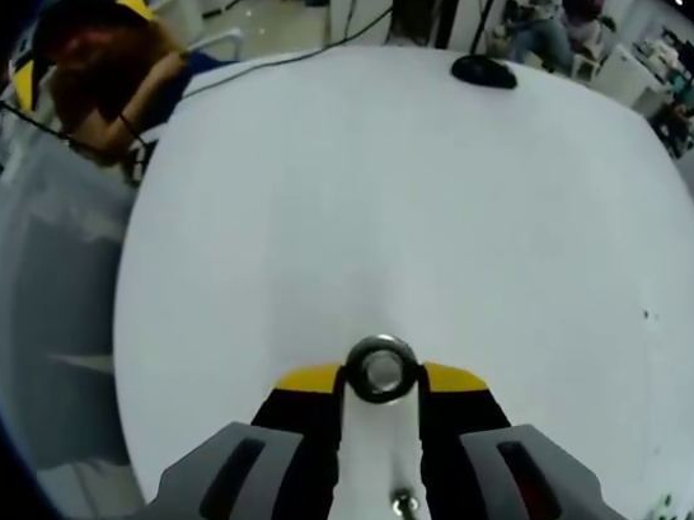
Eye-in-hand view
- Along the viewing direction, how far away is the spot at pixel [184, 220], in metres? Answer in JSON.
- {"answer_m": 0.227}
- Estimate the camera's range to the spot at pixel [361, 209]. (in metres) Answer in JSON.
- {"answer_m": 0.222}
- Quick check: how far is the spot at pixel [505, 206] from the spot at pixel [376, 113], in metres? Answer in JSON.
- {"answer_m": 0.169}
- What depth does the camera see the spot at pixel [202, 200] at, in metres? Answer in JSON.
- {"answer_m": 0.234}
